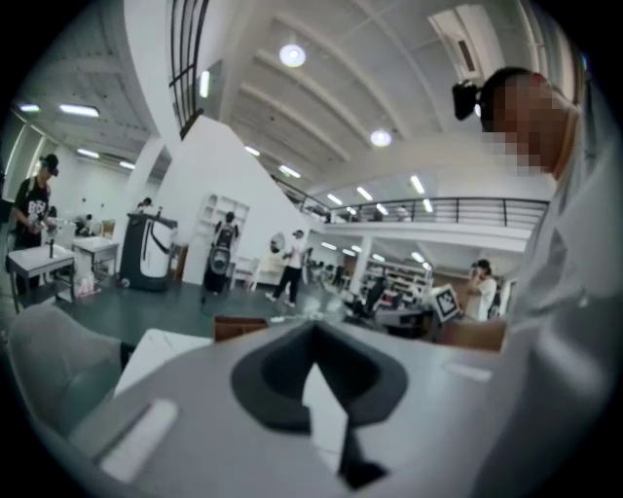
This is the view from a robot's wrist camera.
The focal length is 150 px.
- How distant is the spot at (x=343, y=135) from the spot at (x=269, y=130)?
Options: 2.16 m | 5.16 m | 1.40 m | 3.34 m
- 3.34 m
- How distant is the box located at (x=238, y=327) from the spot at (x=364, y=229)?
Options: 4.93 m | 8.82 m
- 4.93 m
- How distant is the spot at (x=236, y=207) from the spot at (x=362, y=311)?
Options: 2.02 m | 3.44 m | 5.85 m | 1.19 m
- 3.44 m
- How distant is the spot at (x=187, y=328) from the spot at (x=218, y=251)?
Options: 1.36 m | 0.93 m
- 1.36 m
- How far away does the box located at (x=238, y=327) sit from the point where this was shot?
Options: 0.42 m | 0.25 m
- 0.42 m
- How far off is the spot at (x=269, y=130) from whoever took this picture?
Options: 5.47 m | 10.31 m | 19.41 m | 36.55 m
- 5.47 m
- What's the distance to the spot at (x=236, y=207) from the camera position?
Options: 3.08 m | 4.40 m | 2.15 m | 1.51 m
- 3.08 m
